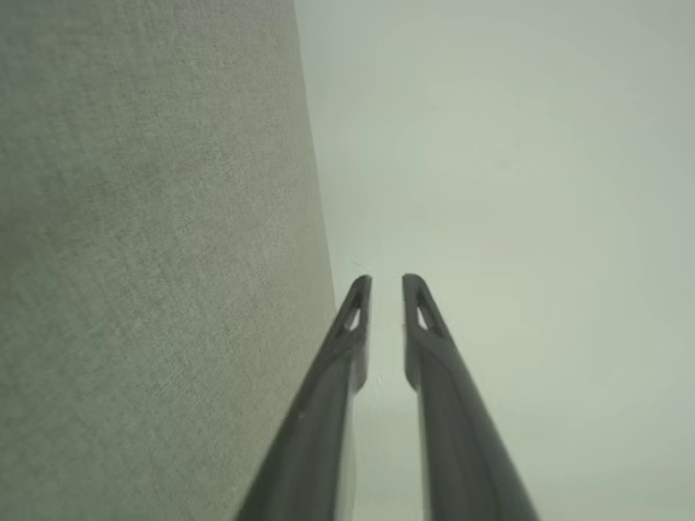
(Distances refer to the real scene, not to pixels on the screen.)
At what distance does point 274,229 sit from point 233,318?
0.325 feet

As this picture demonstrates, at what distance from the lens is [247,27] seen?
282 mm

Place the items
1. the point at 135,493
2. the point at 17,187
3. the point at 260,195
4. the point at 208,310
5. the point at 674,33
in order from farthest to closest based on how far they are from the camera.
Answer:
1. the point at 674,33
2. the point at 260,195
3. the point at 208,310
4. the point at 135,493
5. the point at 17,187

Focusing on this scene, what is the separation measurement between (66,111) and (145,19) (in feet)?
0.23

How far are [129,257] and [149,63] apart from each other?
0.313 ft

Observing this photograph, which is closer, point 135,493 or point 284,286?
point 135,493

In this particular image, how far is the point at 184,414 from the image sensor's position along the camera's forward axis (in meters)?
0.20

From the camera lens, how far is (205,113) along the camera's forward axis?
221mm

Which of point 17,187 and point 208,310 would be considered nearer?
point 17,187

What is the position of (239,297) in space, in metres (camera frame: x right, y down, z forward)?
(-0.076, 0.026, 0.255)

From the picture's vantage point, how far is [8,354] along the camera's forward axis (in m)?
0.12

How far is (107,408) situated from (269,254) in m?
0.17

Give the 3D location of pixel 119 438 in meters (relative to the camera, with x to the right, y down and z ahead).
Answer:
(-0.103, 0.081, 0.158)

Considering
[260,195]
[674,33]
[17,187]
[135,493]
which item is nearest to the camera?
[17,187]

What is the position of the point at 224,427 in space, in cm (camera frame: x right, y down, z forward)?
(-8.3, 11.2, 23.4)

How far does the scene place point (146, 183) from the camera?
0.17 m

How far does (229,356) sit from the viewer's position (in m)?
0.24

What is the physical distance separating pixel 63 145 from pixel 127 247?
47 mm

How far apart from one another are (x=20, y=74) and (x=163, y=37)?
0.08 metres

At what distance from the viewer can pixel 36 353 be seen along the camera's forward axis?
127 mm

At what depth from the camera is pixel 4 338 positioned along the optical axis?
11.8 centimetres

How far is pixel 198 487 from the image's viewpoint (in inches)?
8.19

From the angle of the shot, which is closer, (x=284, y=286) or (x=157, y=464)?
(x=157, y=464)
